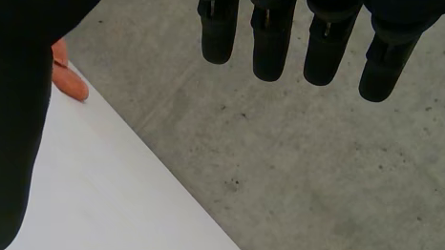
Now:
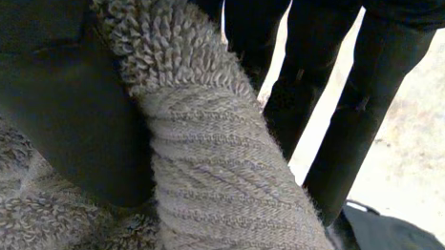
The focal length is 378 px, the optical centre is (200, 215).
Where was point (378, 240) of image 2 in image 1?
out of view
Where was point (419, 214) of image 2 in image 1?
out of view
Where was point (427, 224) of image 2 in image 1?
out of view
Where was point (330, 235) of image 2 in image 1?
out of view
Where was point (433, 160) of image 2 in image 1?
out of view
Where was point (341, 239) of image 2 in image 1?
out of view
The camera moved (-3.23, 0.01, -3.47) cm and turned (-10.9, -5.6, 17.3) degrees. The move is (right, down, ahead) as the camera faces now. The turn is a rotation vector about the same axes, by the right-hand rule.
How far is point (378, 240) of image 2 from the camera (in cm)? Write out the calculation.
Same point in image 1: out of view, so can't triangulate
Depth by eye ≈ 31.2 cm
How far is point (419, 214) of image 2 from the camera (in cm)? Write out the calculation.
Same point in image 1: out of view, so can't triangulate
Depth by eye ≈ 65.2 cm
